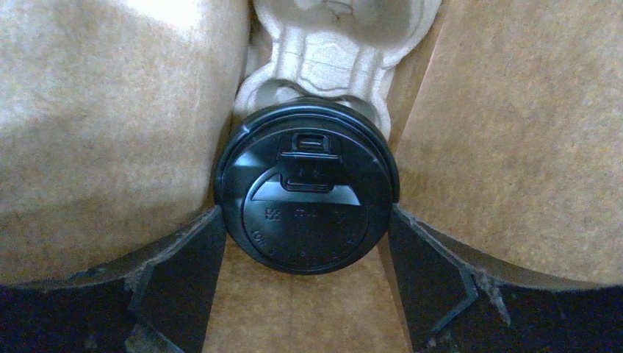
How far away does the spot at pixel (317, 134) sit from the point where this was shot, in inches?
Estimated at 5.3 in.
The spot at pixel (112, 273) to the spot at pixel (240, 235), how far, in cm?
roughly 7.4 cm
